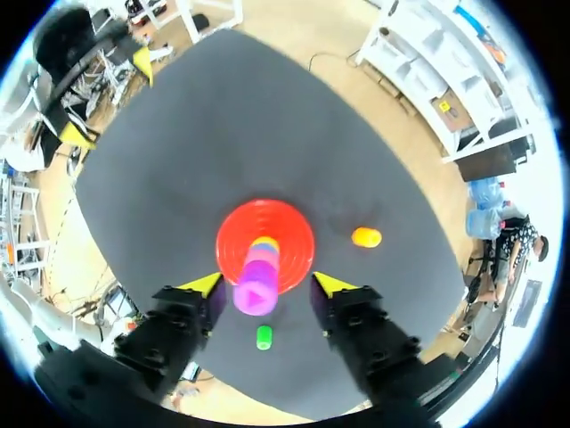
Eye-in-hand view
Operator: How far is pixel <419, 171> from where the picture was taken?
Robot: The camera is 105.2 centimetres from pixel <419, 171>.
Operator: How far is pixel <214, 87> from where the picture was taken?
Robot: Its depth is about 33.8 centimetres.
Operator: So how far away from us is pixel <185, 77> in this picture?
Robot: About 33.7 centimetres from the camera.
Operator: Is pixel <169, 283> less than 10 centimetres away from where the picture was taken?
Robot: nope
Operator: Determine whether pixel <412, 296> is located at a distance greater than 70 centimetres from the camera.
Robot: nope
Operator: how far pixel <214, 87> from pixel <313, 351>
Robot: I'd say 62.8 centimetres.
